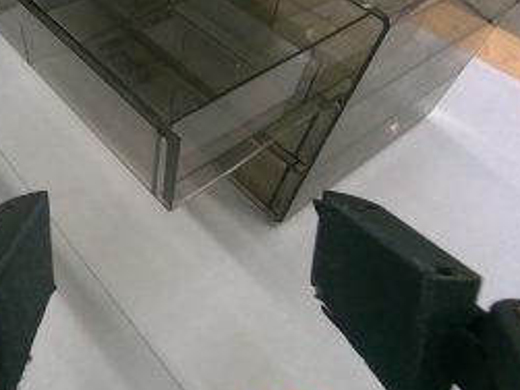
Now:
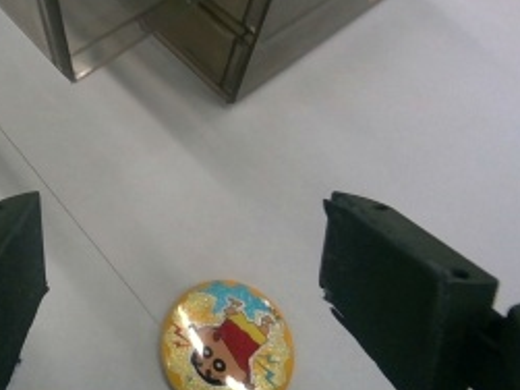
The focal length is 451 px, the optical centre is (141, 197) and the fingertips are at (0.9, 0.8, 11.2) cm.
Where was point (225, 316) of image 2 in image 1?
out of view
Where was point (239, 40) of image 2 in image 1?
[290, 168]
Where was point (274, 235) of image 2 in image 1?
[328, 352]
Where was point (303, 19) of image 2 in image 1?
[346, 152]
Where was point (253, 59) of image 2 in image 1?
[305, 185]
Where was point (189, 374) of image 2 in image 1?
out of view
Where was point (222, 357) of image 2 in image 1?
out of view
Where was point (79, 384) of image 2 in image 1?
out of view
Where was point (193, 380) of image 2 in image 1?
out of view
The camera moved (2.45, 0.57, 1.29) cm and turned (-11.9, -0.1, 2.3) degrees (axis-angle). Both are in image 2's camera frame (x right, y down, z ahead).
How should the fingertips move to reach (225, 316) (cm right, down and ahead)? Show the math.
In image 1: out of view, so can't triangulate
Depth by eye ~ 14.8 cm
Right of the camera = (x - centre x) * depth / focal length = (225 - 141) * 14.8 / 451 = 2.8 cm
Down from the camera = (y - centre y) * depth / focal length = (316 - 197) * 14.8 / 451 = 3.9 cm
Offset = (right, down, depth) - fingertips = (2.8, 3.9, 14.8) - (0.9, 0.8, 11.2) = (1.9, 3.1, 3.6) cm
Between the fingers? no
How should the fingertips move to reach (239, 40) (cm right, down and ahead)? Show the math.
In image 1: (290, 168)
Lens distortion: small
With the camera's turn undone = (290, 168) rotated by (11.9, 0.1, -2.3) degrees = (293, 65)
Parallax in x = 293 - 239 = 54 px
Pixels from centre = 293 - 141 = 152 px
Depth = (focal length * move right - pixels from centre * move ahead) / parallax = (451 * 2.45 - 152 * 1.29) / 54 = (1104.95 - 196.08) / 54 = 908.87 / 54 = 16.8 cm
Right of the camera = (x - centre x) * depth / focal length = (239 - 141) * 16.8 / 451 = 3.7 cm
Down from the camera = (y - centre y) * depth / focal length = (40 - 197) * 16.8 / 451 = -5.8 cm
Offset = (right, down, depth) - fingertips = (3.7, -5.8, 16.8) - (0.9, 0.8, 11.2) = (2.8, -6.6, 5.6) cm
Between the fingers? no
